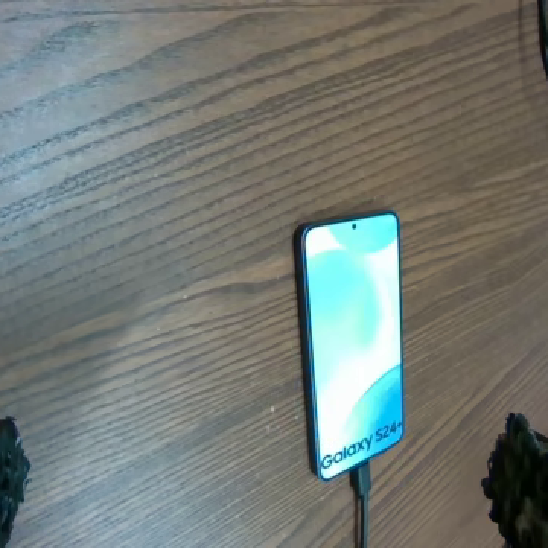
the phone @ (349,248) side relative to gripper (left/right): right
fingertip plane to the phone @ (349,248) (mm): 190
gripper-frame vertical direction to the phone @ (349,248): down
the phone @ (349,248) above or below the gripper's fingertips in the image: above
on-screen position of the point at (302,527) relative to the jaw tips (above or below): below
